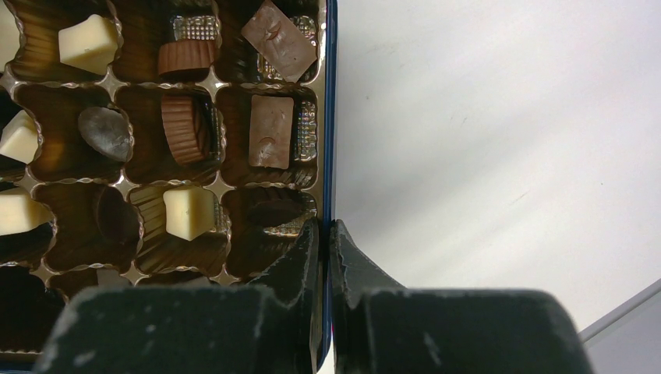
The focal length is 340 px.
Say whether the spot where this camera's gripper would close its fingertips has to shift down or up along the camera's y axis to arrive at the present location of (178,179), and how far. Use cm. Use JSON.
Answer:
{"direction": "up", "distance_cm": 2.1}

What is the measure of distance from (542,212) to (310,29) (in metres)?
0.254

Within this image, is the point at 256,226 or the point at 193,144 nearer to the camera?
the point at 193,144

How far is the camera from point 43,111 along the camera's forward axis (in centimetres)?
15.3

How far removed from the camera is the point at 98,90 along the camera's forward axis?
0.161 m

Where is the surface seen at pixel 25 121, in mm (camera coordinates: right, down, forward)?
(-137, -30, 151)

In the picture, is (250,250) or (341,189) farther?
(341,189)

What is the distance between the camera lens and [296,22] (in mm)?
183

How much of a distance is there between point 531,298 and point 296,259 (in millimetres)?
70

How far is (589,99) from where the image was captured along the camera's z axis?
282mm

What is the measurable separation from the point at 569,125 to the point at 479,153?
0.088 metres

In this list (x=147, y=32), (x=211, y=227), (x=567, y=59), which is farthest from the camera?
(x=567, y=59)

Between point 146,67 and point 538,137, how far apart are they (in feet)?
0.946

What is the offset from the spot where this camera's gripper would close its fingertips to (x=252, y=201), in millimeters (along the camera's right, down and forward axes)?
(-42, -9, 40)

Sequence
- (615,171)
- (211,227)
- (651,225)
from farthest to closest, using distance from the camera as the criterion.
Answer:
(651,225) > (615,171) > (211,227)

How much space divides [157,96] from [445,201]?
0.215 m

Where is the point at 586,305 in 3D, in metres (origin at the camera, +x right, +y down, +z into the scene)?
(0.257, 0.117, 0.333)

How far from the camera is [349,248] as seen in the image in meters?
0.105

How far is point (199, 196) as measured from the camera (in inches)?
7.30

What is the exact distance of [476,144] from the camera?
0.874 ft

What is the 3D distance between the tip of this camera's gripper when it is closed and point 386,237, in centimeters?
12.7

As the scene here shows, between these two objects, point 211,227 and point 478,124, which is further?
point 478,124

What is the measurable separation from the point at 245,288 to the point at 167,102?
16.4 cm

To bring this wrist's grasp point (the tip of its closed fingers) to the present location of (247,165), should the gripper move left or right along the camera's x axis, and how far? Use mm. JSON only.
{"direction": "left", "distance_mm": 43}

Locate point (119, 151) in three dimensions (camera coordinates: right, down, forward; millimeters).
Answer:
(-107, -19, 172)

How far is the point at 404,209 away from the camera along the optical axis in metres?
0.264

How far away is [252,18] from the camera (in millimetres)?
172
